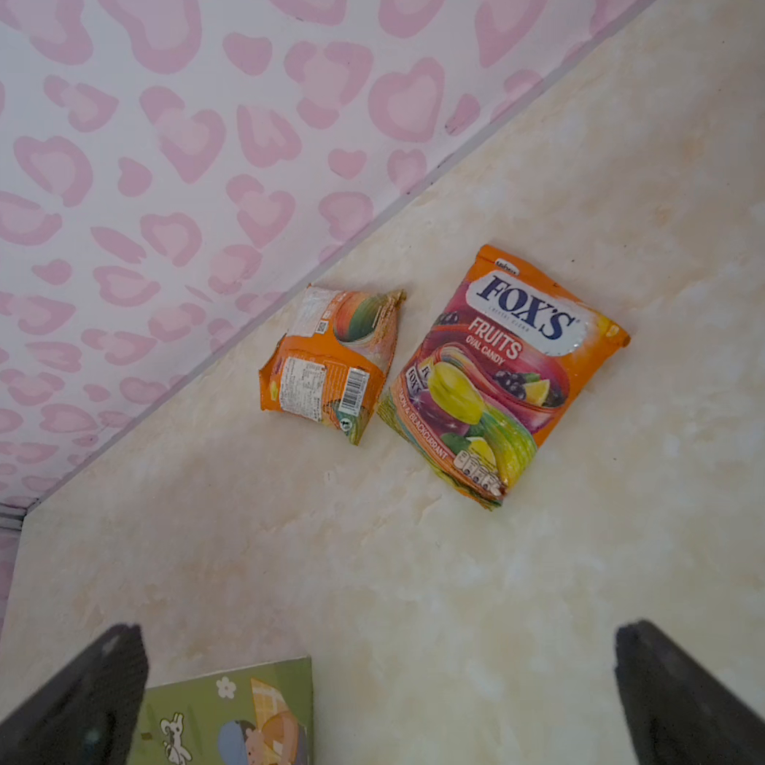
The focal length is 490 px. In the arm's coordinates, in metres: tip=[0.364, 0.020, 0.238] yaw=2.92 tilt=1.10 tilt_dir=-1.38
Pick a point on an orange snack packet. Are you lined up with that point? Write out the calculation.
Orange snack packet: at (508, 356)
Spot straight below the gripper: (643, 651)
Offset right in the picture ≈ -0.037 m
Offset up in the picture ≈ 0.163 m
Picture right, in the arm's axes = (cos(yaw), sin(yaw)) = (cos(2.92), sin(2.92)) = (-0.976, 0.220)
Picture up, in the arm's axes = (-sin(yaw), cos(yaw)) = (-0.220, -0.976)
Move = offset right × picture right + offset up × picture up = -0.037 × (-0.976, 0.220) + 0.163 × (-0.220, -0.976) = (0.000, -0.167) m
Goal = tip + move = (0.364, 0.020) + (0.000, -0.167) = (0.364, -0.147) m
Distance to move = √(0.000² + (-0.167)²) = 0.167 m
Lined up (within 0.02 m)? 0.167 ≥ 0.02, so no
